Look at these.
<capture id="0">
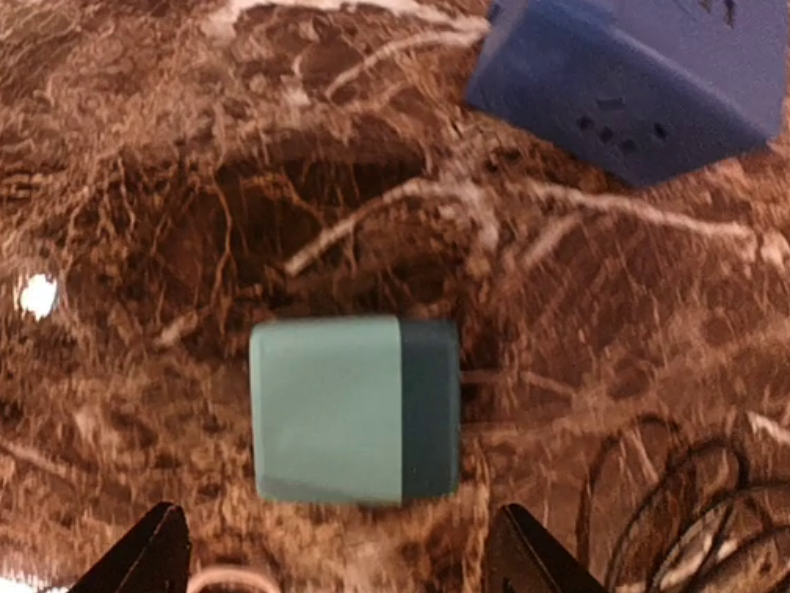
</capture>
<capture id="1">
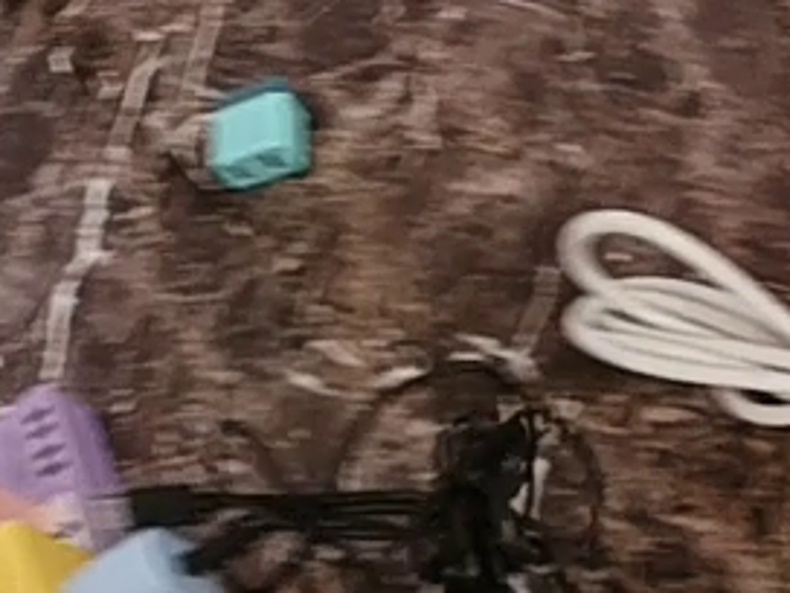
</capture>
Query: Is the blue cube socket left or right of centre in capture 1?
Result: left
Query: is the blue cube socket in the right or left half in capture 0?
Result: right
